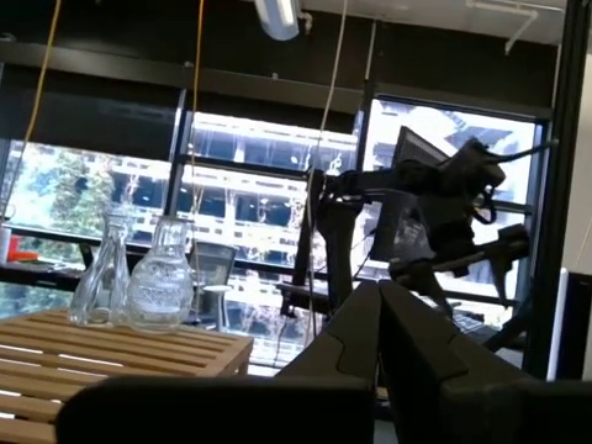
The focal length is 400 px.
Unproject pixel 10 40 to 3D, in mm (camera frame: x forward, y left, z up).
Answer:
(3345, 2204, 1414)

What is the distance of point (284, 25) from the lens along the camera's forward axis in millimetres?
2957

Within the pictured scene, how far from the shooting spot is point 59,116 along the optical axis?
3372mm

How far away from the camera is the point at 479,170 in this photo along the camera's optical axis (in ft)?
1.689

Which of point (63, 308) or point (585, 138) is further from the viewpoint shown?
point (585, 138)

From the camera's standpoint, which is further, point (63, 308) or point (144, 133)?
point (144, 133)

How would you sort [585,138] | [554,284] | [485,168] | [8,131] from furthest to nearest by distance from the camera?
[8,131] > [585,138] > [554,284] > [485,168]

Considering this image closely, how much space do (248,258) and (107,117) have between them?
5.215 feet

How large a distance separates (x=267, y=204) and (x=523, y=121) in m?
2.305

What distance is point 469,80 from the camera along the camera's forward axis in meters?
3.235

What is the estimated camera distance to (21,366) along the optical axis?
0.325 metres

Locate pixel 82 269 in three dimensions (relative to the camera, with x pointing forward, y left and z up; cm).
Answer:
(226.4, 114.2, -25.7)

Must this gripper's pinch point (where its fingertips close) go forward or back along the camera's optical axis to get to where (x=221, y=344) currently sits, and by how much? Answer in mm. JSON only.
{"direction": "forward", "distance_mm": 350}

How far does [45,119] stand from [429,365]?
3961 millimetres

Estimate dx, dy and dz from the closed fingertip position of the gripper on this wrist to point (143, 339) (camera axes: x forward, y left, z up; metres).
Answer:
(0.329, 0.181, -0.104)

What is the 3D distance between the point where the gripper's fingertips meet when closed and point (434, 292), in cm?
44.7

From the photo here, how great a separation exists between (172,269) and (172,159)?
304.2 cm

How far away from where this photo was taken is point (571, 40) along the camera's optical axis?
26.65 inches

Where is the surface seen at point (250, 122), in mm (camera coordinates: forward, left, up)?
(3337, 359, 813)

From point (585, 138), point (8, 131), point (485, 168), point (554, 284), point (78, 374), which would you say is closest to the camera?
point (78, 374)

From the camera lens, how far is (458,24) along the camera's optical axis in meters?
3.164

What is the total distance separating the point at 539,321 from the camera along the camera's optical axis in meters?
0.662

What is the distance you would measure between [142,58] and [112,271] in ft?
10.904

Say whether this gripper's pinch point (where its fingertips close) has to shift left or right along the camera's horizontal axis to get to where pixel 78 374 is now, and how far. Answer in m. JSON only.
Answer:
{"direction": "left", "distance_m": 0.187}

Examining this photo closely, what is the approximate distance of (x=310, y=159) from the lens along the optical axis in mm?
3321

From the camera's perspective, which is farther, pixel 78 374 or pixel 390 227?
pixel 390 227

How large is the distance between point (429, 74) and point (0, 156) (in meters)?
3.491
